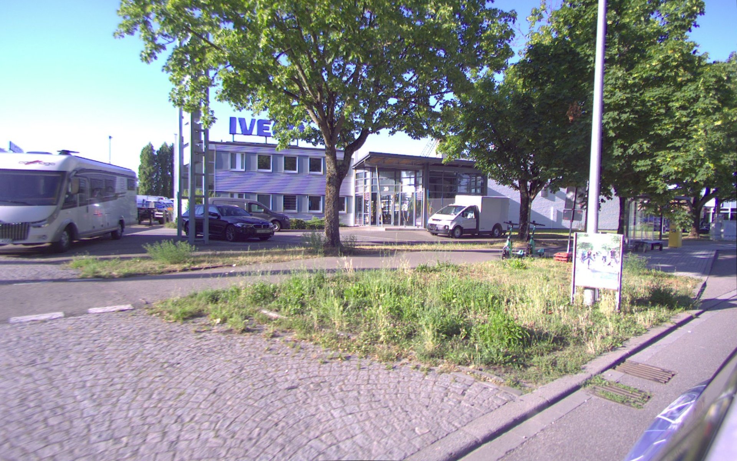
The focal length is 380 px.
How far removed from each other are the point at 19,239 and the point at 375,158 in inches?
769

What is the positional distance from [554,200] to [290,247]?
3077 cm

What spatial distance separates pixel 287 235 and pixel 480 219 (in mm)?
11262

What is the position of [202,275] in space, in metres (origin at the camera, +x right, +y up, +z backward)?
(-3.19, -0.94, -7.53)

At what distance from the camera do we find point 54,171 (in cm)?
1055

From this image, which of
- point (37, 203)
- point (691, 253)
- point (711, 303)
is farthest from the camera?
point (691, 253)

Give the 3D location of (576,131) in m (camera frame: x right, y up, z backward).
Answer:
(5.49, 2.34, -9.81)

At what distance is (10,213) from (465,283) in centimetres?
1114

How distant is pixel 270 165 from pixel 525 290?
23761mm

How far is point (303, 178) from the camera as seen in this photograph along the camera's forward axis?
94.4 feet

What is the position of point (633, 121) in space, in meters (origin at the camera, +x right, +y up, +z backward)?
(6.05, 2.26, -8.54)

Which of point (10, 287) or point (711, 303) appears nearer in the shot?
point (10, 287)

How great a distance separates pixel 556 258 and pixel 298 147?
21230mm

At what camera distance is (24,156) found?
10.4 m

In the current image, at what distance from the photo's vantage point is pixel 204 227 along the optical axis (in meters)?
13.5

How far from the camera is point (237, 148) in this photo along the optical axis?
90.1 ft

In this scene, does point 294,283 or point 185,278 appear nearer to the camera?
point 294,283

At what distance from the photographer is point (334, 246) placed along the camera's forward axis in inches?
453

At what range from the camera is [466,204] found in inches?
863

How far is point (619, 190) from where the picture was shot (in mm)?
10257

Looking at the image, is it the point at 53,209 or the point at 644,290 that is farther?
the point at 53,209

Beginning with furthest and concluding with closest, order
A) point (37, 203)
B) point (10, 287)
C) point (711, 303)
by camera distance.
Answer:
1. point (37, 203)
2. point (711, 303)
3. point (10, 287)

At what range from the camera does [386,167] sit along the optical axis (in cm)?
2764
